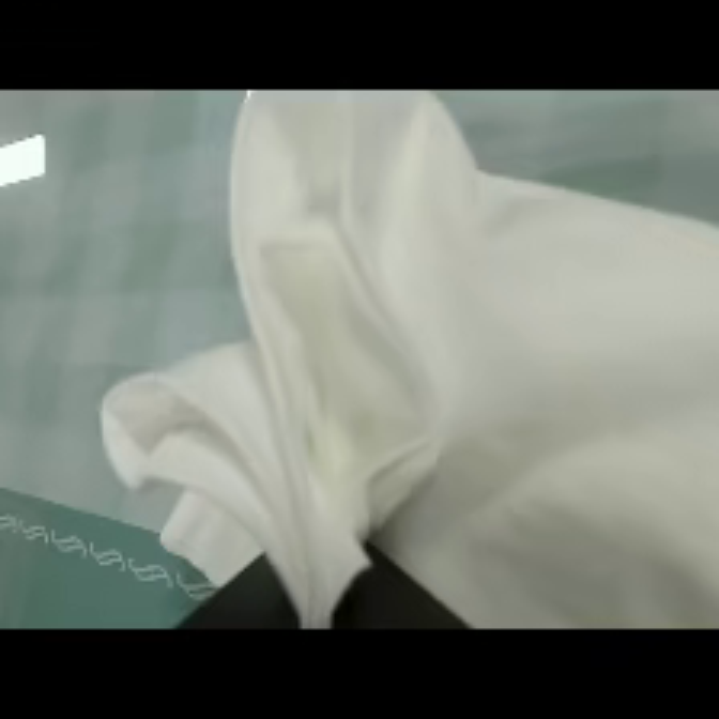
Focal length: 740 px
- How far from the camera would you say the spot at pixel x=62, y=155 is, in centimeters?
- It's 48.9 cm away.
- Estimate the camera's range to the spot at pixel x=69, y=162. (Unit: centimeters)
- About 48.2 cm.
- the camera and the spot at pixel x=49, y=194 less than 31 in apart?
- yep
